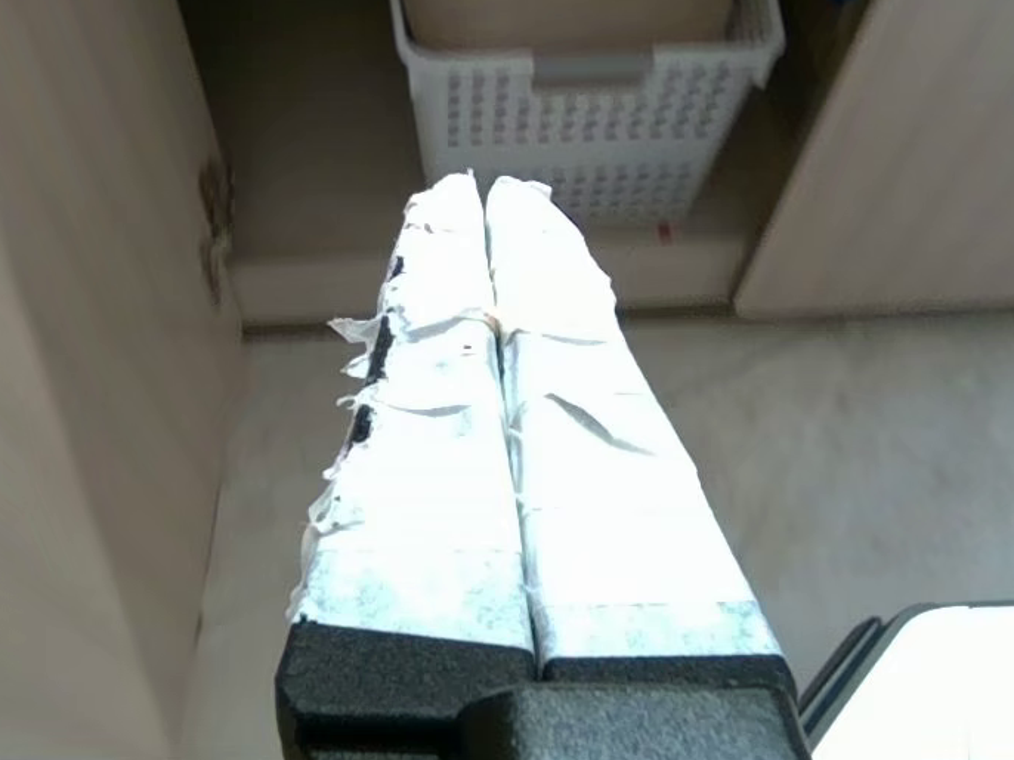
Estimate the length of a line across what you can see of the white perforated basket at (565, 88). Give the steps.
Physical size ≈ 25.3 cm
Endpoints: (417, 124), (784, 35)
Size in pixels = √((784 − 417)² + (124 − 35)²) = 378 px
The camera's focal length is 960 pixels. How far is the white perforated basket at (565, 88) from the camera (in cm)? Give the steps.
Depth = focal length × physical size ÷ size in pixels = 960 × 25.3 ÷ 378 = 64.3 cm
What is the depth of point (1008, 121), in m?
0.591
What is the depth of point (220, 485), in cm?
76.9
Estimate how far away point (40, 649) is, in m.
0.431
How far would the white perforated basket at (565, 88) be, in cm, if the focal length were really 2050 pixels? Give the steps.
Depth = focal length × physical size ÷ size in pixels = 2050 × 25.3 ÷ 378 = 137.2 cm
